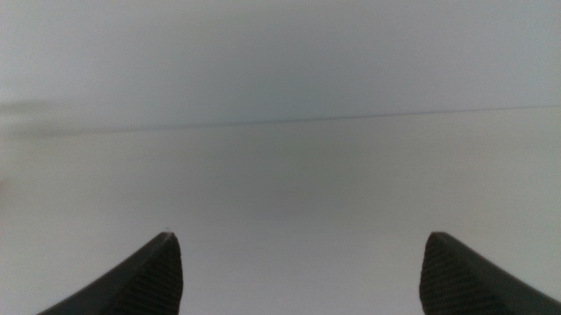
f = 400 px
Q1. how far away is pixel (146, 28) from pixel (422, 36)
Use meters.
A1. 0.368

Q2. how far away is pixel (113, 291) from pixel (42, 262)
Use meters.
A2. 0.470

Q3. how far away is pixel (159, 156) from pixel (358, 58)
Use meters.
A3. 0.318

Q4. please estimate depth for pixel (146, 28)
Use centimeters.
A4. 55.1

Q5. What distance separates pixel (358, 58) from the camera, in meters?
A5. 0.533

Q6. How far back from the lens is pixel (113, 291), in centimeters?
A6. 8.2

